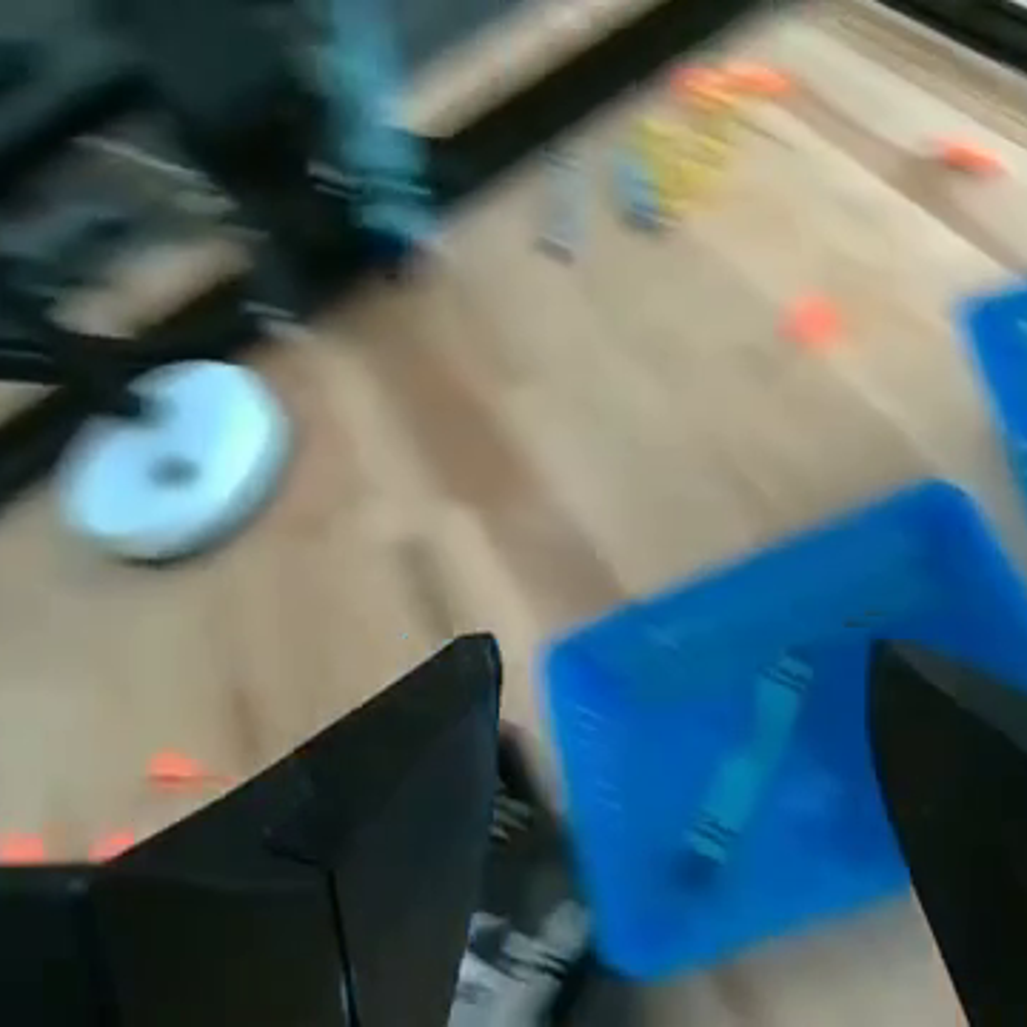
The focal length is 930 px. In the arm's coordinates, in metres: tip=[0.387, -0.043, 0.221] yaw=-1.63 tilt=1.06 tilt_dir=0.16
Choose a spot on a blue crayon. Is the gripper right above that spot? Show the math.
Blue crayon: at (748, 771)
Where the gripper would land: (924, 1002)
Gap right in the picture ≈ -0.045 m
Gap up in the picture ≈ 0.076 m
Picture right, in the arm's axes = (cos(yaw), sin(yaw)) = (cos(-1.63), sin(-1.63)) = (-0.059, -0.998)
Picture up, in the arm's axes = (-sin(yaw), cos(yaw)) = (0.998, -0.059)
Move = gap right · picture right + gap up · picture up = -0.045 · (-0.059, -0.998) + 0.076 · (0.998, -0.059) = (0.079, 0.040) m
Target = tip + move = (0.387, -0.043) + (0.079, 0.040) = (0.466, -0.003) m
Distance to move = √(0.079² + 0.040²) = 0.089 m
Lined up (within 0.02 m)? 0.089 ≥ 0.02, so no
